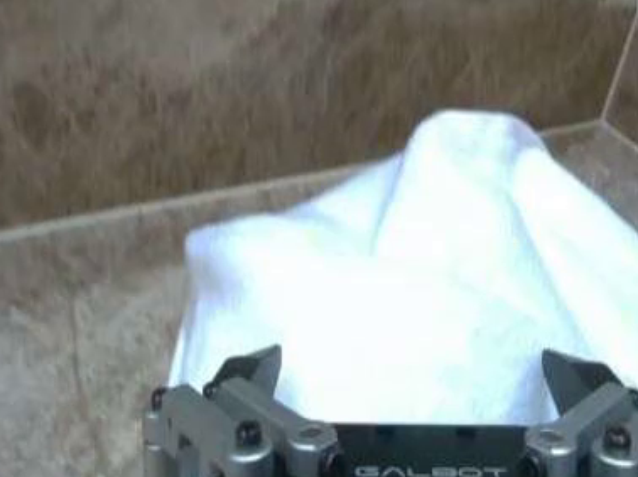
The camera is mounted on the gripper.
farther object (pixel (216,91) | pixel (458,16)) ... Pixel (458,16).
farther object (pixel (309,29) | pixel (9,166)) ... Pixel (309,29).
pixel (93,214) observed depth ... 13 in.
